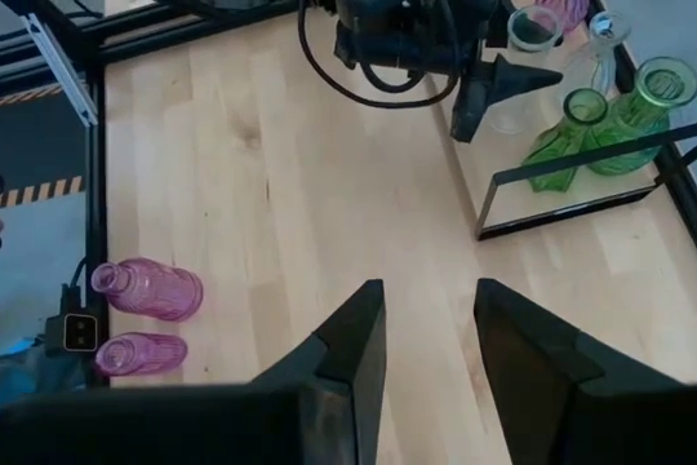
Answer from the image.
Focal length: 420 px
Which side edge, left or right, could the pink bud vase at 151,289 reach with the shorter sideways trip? left
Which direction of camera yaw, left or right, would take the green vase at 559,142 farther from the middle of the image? left
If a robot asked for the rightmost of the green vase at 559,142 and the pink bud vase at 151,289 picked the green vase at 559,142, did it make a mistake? no
